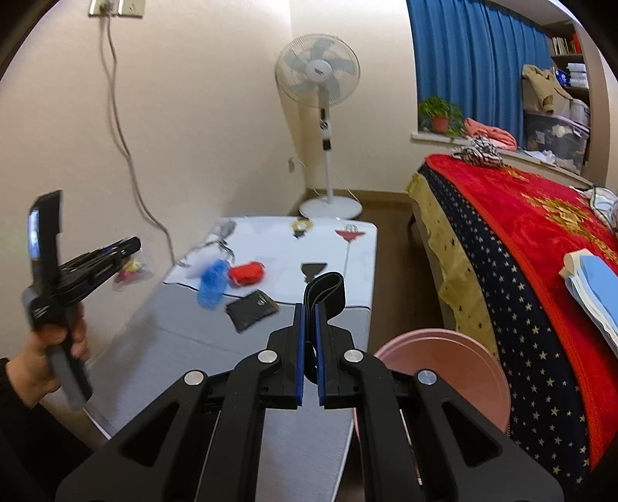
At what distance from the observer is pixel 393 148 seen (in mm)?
1393

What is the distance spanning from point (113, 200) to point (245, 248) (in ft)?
1.138

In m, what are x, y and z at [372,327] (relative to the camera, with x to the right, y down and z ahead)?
(0.225, 0.263, 0.796)

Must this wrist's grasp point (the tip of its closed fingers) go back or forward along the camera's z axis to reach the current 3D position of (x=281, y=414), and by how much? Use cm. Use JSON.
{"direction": "forward", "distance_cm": 11.8}

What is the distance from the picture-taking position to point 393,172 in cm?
148.7

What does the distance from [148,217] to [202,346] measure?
320 mm

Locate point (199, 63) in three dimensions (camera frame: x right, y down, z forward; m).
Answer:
(-0.327, -0.569, 0.480)

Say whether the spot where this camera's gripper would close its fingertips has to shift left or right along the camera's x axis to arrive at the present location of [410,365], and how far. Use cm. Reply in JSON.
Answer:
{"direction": "right", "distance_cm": 17.8}

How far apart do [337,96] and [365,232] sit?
0.927 meters

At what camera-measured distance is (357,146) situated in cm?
143.1

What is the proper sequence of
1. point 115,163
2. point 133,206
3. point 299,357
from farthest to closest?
point 133,206 → point 115,163 → point 299,357

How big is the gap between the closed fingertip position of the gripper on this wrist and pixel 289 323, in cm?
27.1

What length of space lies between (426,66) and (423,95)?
32.7 centimetres

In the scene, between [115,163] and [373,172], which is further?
[373,172]

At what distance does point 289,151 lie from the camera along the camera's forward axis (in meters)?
1.313

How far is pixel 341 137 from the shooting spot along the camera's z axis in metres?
1.418

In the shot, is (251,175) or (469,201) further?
(251,175)

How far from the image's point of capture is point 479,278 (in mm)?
376

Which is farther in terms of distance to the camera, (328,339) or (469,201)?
(469,201)

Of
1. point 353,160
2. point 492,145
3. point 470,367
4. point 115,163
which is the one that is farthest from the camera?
point 353,160

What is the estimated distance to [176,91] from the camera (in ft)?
1.437

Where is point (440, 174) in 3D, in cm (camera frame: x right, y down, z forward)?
(46.9, -28.1, 71.8)

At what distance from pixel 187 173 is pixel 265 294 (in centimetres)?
40.1

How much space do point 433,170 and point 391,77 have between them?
0.831 meters

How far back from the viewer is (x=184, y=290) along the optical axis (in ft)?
1.531

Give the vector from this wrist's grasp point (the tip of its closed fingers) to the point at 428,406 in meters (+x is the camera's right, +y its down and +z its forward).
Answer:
(0.030, 0.004, -0.082)

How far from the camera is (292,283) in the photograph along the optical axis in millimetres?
464
